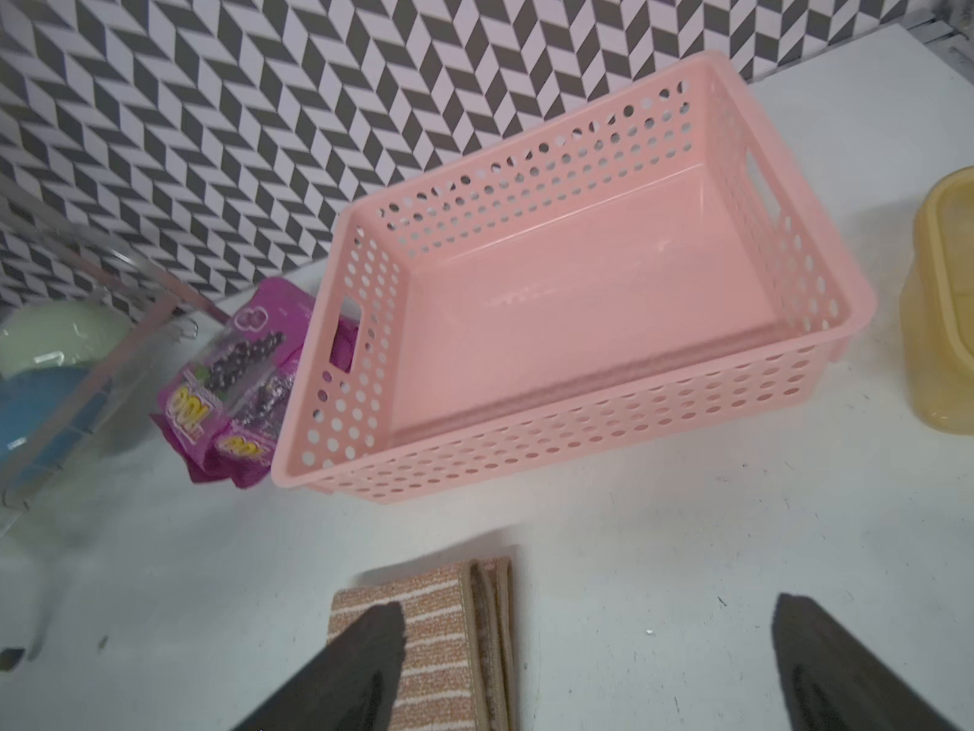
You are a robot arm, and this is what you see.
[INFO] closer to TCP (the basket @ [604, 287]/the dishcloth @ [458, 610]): the dishcloth
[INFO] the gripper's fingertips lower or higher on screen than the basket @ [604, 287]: lower
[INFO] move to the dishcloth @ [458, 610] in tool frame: left by 5.3 cm, down by 12.8 cm, forward by 9.0 cm
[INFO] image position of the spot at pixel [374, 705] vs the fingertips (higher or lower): lower
